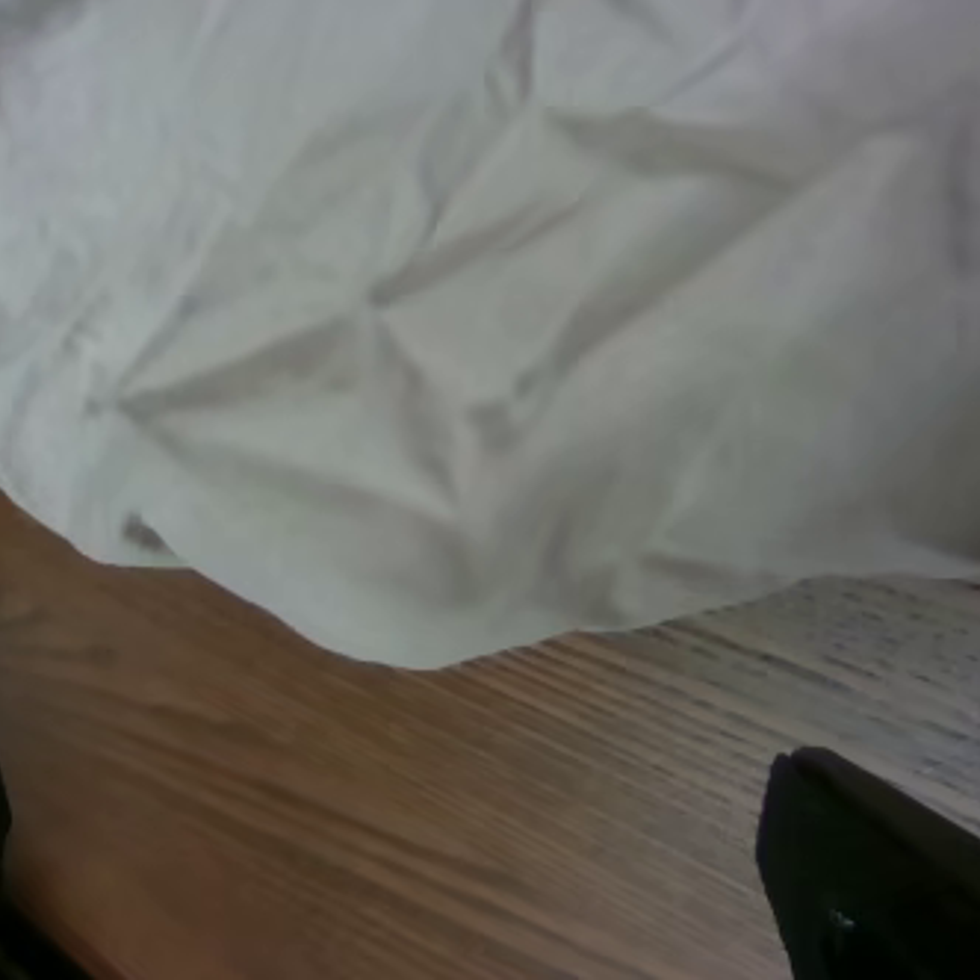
(1) pointing at the cloth at (512, 281): required horizontal and vertical move
Solution: 2.6 cm right and 2.0 cm up, then it's aligned.
(2) Tool tip moves 20 cm along its heading. Still short of the cloth at (512, 281) afterwards?
Solution: no
